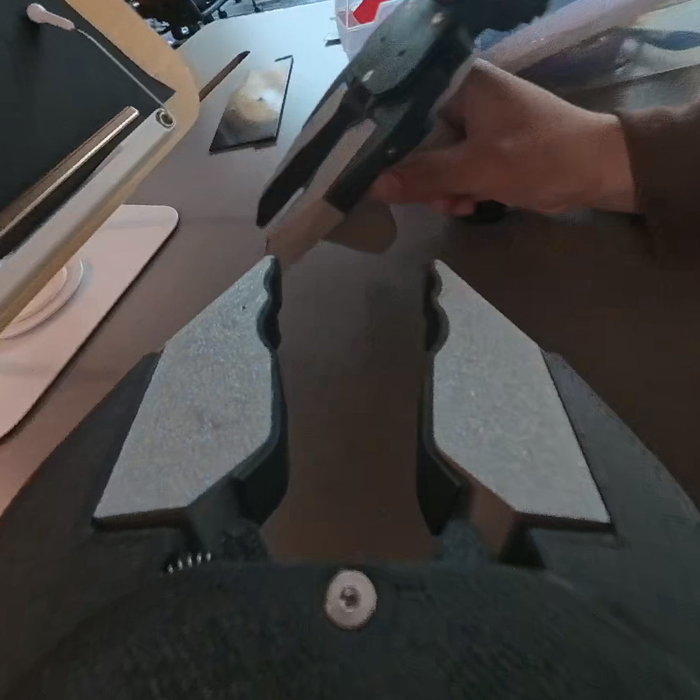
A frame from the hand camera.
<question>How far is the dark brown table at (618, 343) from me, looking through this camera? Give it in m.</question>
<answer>0.206 m</answer>
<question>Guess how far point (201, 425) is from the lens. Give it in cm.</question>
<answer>7.9 cm</answer>
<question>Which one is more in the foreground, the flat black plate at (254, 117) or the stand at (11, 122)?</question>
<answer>The stand</answer>
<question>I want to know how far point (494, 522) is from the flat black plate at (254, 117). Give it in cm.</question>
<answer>47.8 cm</answer>
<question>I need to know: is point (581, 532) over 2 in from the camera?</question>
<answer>Yes</answer>
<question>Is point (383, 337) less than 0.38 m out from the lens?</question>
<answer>Yes</answer>
